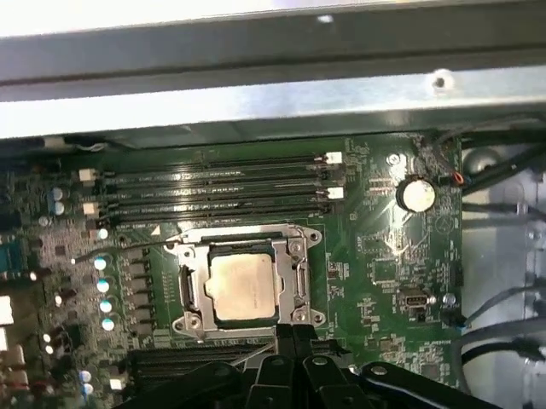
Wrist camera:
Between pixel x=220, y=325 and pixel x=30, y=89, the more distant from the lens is pixel x=220, y=325.
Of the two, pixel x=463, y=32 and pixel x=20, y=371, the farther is pixel x=20, y=371.
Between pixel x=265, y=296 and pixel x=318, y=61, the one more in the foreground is pixel x=318, y=61.
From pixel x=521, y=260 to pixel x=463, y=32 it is 9 inches.
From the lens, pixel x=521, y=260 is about 9 inches away.
